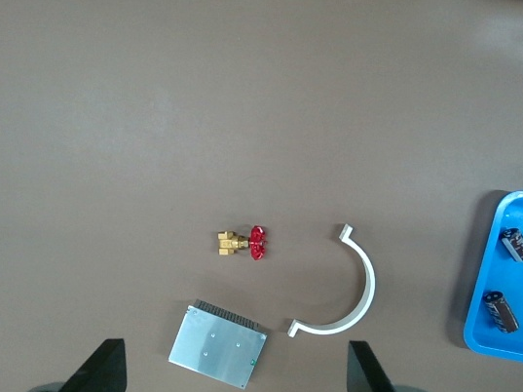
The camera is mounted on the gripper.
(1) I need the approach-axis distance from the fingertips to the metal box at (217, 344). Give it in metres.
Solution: 0.407 m
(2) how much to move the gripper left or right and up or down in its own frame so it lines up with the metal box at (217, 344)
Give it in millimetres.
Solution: left: 56 mm and down: 169 mm
